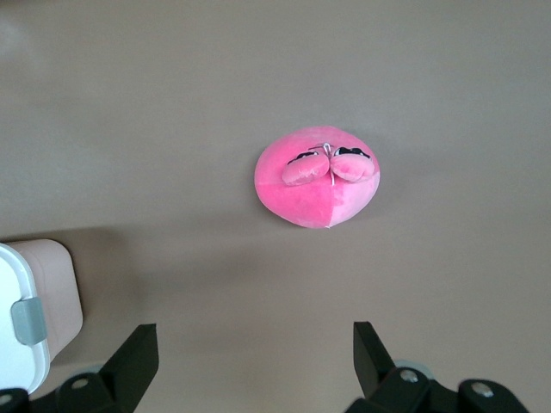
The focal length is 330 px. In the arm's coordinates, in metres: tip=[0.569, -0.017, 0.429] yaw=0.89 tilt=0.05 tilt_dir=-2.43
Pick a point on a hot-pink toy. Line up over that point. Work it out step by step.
Hot-pink toy: pixel (316, 176)
Going straight down, the gripper lands at: (281, 215)
Error right in the image ≈ 0.049 m
Error up in the image ≈ 0.070 m
Image right, in the arm's axes = (cos(yaw), sin(yaw)) = (cos(0.89), sin(0.89)) = (0.629, 0.777)
Image up, in the arm's axes = (-sin(yaw), cos(yaw)) = (-0.777, 0.629)
Move = error right × image right + error up × image up = 0.049 × (0.629, 0.777) + 0.070 × (-0.777, 0.629) = (-0.024, 0.082) m
Goal = tip + move = (0.569, -0.017) + (-0.024, 0.082) = (0.545, 0.065) m
Distance to move = √((-0.024)² + 0.082²) = 0.085 m
Lined up to begin with (within 0.02 m)? 0.085 ≥ 0.02, so no
